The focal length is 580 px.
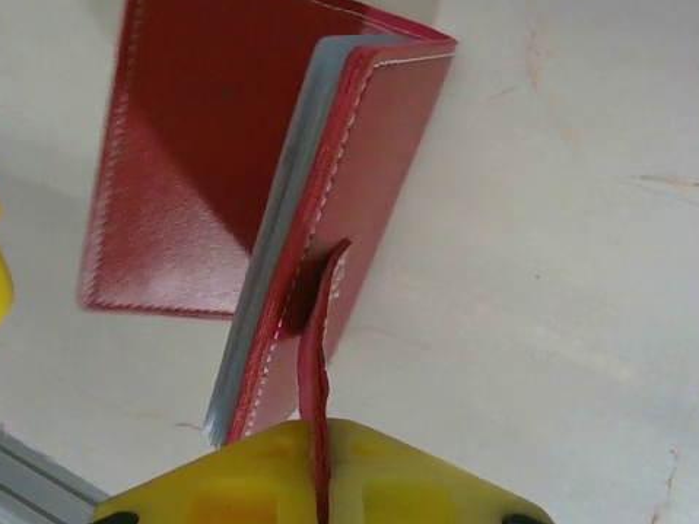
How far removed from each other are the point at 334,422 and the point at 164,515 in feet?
0.106

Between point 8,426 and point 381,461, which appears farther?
point 8,426

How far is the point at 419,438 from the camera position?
19.7cm

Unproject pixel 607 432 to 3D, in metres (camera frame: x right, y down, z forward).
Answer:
(0.076, 0.050, 0.174)

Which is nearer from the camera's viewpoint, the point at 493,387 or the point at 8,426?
the point at 493,387

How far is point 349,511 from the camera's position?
0.065 meters

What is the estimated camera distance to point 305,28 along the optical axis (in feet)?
0.467

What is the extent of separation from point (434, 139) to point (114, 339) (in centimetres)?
15.4

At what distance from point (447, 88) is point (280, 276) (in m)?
0.080

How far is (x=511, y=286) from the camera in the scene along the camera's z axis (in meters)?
0.168

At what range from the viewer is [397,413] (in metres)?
0.196

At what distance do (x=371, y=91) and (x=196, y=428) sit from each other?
176 millimetres

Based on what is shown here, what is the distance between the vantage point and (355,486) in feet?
0.230

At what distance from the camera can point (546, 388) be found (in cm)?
17.6

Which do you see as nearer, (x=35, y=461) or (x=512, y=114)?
(x=512, y=114)

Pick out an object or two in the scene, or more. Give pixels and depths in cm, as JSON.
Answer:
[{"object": "pale table", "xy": [578, 187], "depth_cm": 15.2}, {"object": "card holder", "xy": [215, 114], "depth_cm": 14.4}]

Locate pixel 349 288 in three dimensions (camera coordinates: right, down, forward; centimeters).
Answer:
(0.0, 0.7, 16.3)

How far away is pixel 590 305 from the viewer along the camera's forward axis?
0.162m
